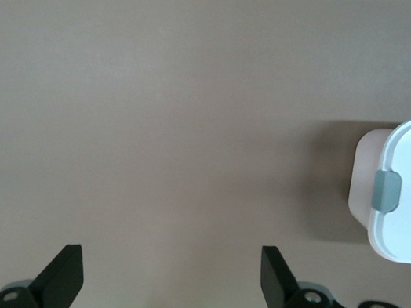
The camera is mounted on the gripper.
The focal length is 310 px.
> How far apart are the box at (x=409, y=191) and the grey latch at (x=386, y=189) in real space, point to point?
39mm
> How long is the grey latch at (x=386, y=189), measured along its longest visible side?
70mm
